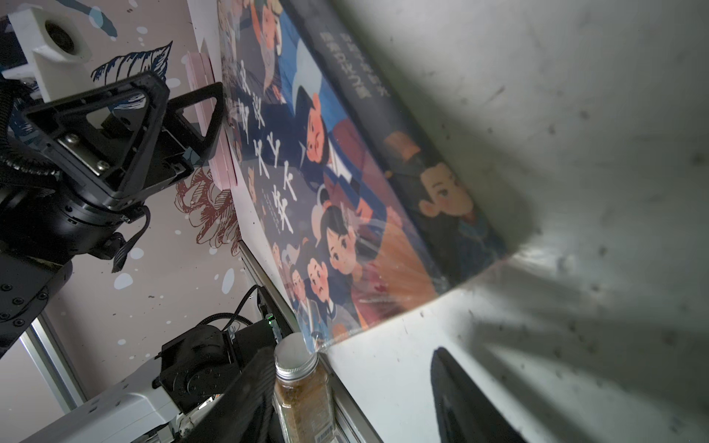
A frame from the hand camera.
The gap between the jaw tips and the cartoon book at <380, 233> is about 4.8 cm.
To be aimed dead at the pink case at <200, 77>, I should move in my camera view up.
To be level with the spice bottle at <301, 392>, the gripper must still advance 7.6 cm.
To line up on the spice bottle at <301, 392>, the camera view shows the gripper should go down.
Ignoring sideways offset, the pink case at <200, 77> is ahead of the fingertips along the tool axis by 37.3 cm.
